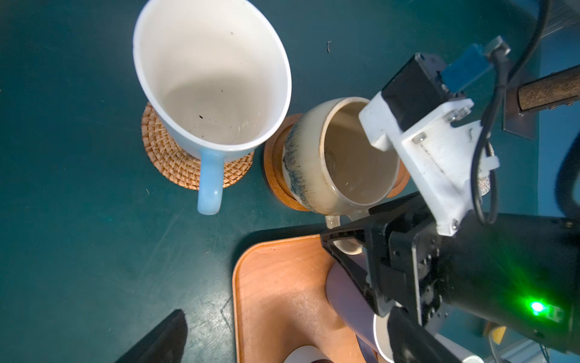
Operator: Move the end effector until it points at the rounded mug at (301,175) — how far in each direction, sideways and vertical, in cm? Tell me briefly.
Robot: Translate 1.1 cm right and 2.3 cm up.
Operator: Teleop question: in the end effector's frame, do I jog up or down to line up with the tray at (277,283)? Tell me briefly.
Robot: It's down.
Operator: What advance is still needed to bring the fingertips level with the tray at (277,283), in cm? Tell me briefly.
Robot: Approximately 10.2 cm.
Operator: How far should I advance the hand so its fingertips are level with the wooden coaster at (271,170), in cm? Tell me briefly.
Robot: I'd say 14.5 cm.
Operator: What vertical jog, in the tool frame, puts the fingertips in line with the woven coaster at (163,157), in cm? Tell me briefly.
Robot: It's 2.7 cm up.
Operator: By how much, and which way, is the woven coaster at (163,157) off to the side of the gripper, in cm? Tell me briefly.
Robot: Looks like 11.6 cm left.
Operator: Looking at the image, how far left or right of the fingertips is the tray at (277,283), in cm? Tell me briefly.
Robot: Estimate: 1.2 cm left.
